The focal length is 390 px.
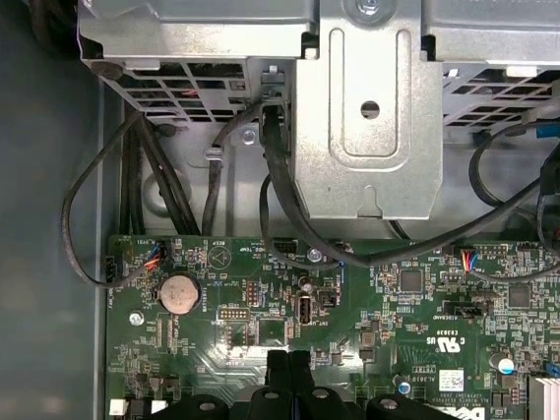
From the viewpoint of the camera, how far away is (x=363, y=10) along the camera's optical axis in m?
0.131

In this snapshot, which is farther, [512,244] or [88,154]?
[512,244]

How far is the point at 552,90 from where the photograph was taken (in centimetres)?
15.2

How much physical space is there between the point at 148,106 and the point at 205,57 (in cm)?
6.6

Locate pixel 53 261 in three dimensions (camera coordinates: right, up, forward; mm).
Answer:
(-93, -21, 157)

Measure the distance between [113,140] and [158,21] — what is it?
0.076 m

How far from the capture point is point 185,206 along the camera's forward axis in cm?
21.7

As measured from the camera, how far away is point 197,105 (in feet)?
0.603

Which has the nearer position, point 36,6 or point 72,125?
point 36,6

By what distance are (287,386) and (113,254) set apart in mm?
127

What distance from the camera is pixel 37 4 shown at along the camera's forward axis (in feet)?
0.420

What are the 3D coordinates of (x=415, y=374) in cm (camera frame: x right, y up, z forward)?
(7.2, -8.7, 20.7)

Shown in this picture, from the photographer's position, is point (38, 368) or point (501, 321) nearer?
point (38, 368)

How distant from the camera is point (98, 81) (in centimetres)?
19.8

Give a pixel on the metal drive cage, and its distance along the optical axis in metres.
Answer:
(368,105), 0.130 metres

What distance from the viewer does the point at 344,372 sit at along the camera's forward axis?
20.6cm

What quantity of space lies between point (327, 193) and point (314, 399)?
62mm

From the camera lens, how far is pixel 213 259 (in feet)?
0.677
